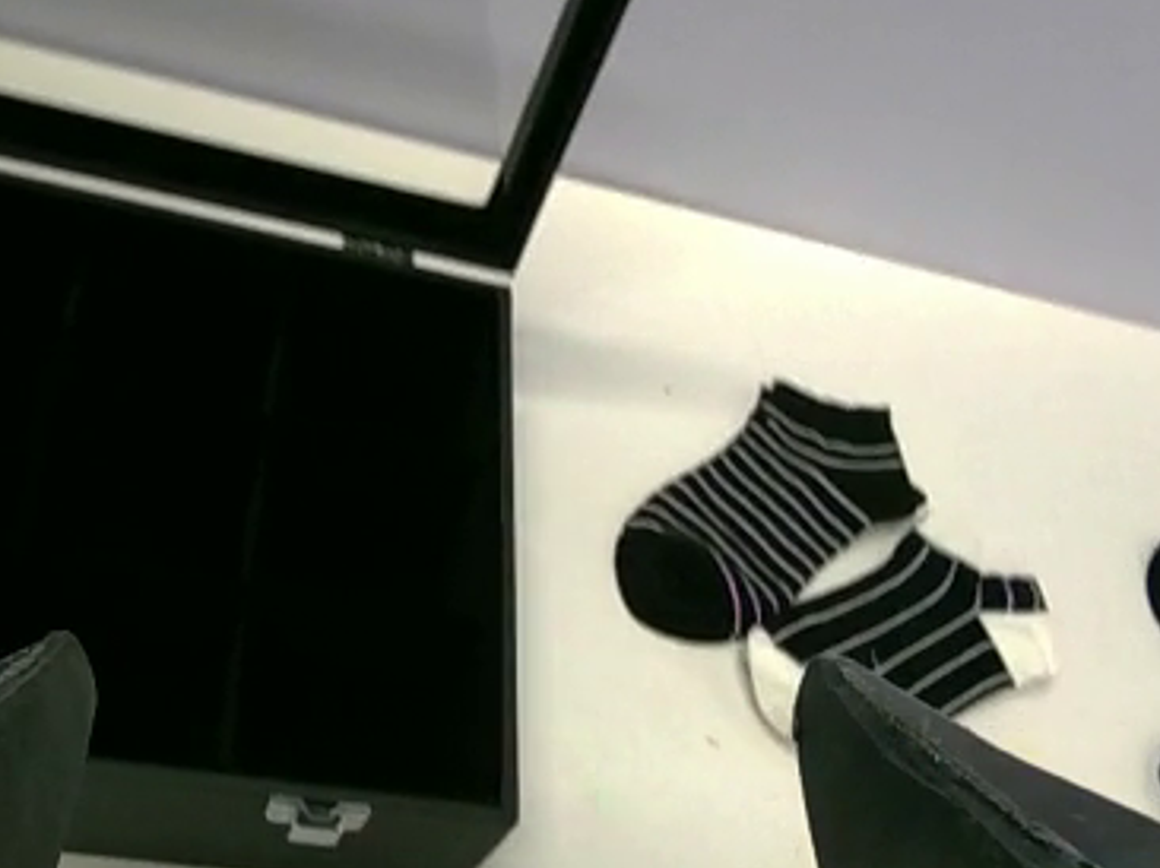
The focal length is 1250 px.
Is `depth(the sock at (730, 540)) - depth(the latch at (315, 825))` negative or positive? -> Positive.
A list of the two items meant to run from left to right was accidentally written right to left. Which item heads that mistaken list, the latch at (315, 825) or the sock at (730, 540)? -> The sock.
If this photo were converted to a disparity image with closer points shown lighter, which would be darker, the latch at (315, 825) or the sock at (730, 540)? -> The sock.
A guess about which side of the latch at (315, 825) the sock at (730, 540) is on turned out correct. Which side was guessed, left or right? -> Right.
